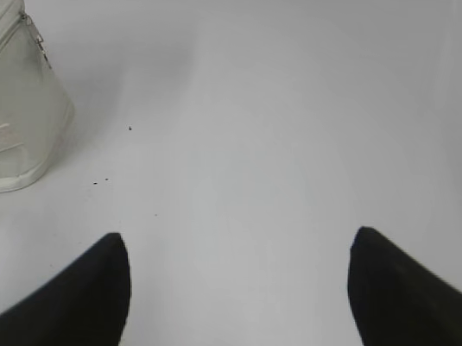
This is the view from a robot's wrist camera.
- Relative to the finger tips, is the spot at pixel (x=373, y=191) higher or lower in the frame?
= higher
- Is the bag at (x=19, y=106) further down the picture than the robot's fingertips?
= no
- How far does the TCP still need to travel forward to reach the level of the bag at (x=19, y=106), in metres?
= 0.29
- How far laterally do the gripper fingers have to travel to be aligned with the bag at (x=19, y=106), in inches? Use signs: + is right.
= -8
